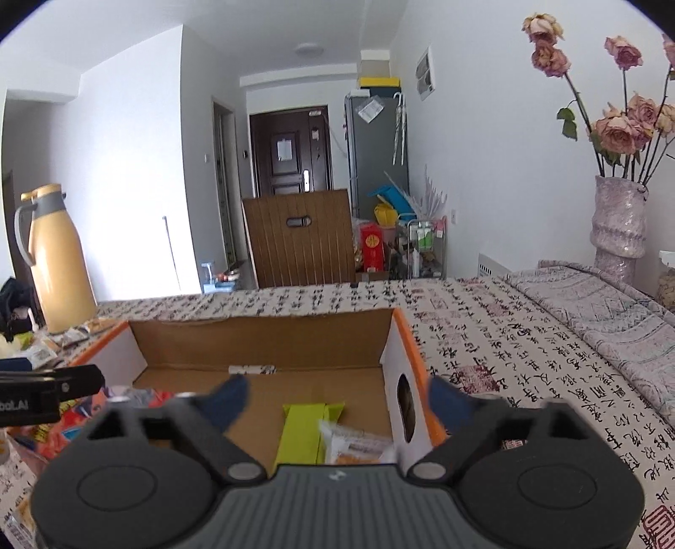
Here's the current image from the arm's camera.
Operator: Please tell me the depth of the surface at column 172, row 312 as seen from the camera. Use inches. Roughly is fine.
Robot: The depth is 21 in.
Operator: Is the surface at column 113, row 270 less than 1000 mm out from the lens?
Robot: no
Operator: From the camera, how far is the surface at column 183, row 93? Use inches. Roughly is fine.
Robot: The surface at column 183, row 93 sits about 80 in away.
